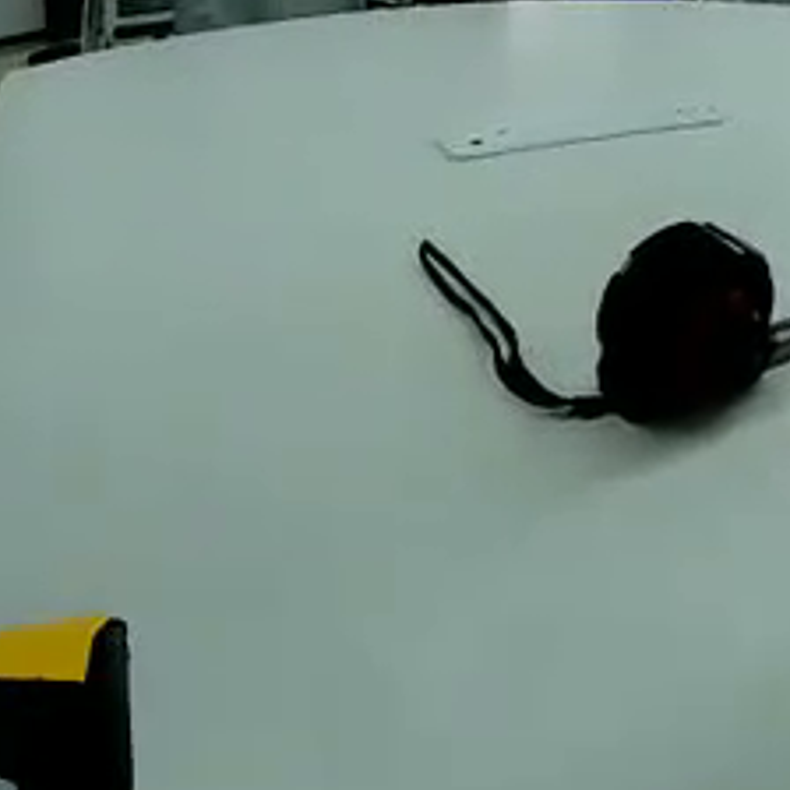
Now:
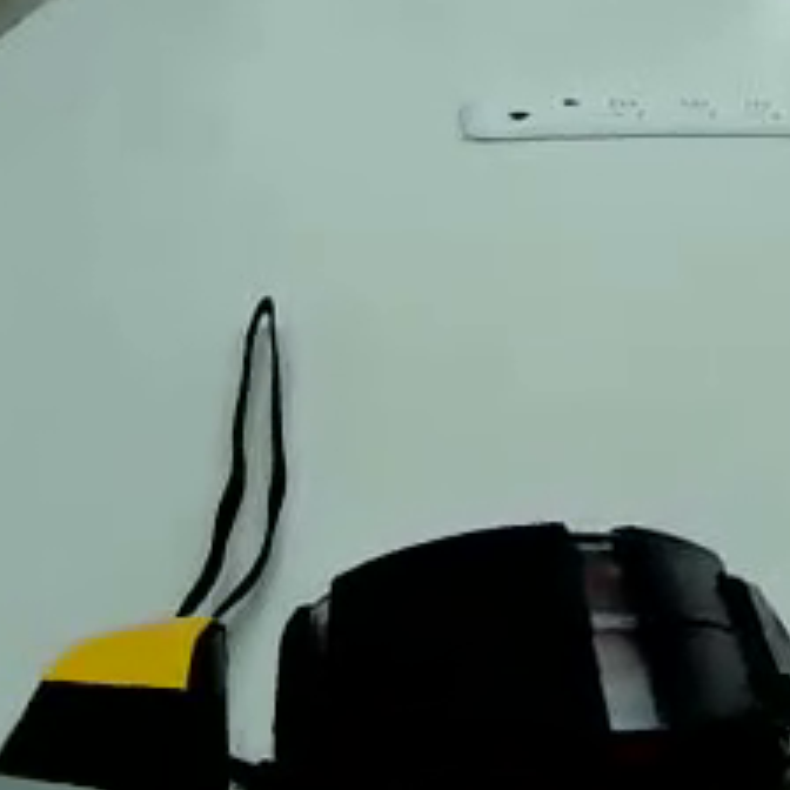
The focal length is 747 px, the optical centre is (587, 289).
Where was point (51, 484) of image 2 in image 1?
[357, 346]
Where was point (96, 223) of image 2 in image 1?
[247, 231]
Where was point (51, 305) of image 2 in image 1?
[262, 274]
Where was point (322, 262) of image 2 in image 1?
[428, 227]
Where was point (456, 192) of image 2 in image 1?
[473, 186]
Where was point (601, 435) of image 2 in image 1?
hidden
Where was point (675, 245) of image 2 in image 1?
[606, 195]
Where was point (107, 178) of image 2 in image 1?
[223, 207]
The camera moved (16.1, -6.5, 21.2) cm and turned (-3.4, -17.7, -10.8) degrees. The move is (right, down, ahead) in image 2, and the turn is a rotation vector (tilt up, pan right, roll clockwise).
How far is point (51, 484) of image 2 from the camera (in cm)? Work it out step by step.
In image 1: (357, 346)
Lens distortion: too large to triangulate
Estimated depth ≈ 17.8 cm
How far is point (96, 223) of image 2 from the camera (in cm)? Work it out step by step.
In image 1: (247, 231)
Lens distortion: too large to triangulate
Estimated depth ≈ 28.7 cm
